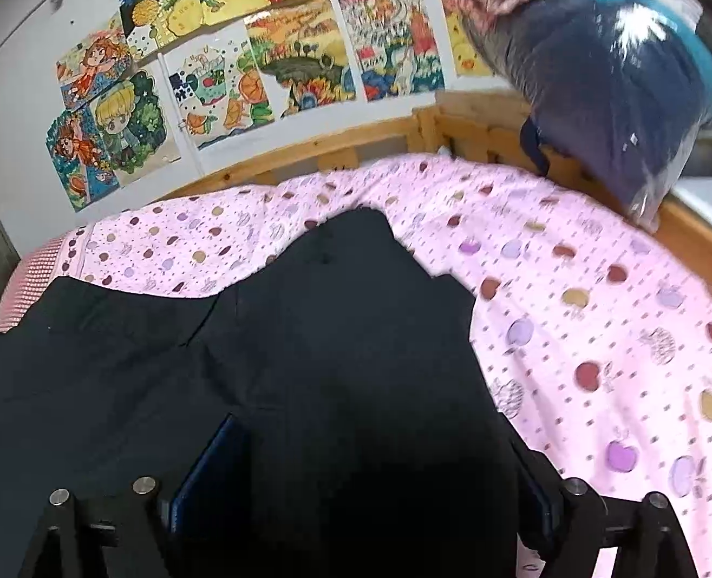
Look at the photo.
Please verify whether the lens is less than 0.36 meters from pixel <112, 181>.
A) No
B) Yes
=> A
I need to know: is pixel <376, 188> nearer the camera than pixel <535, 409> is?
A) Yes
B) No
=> B
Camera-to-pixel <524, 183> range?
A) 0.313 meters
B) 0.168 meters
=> A
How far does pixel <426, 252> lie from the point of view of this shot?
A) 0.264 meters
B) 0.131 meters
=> A
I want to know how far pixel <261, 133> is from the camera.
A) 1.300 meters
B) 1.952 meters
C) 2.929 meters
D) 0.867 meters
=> D
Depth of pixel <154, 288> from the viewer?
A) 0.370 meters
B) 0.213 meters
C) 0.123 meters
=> A
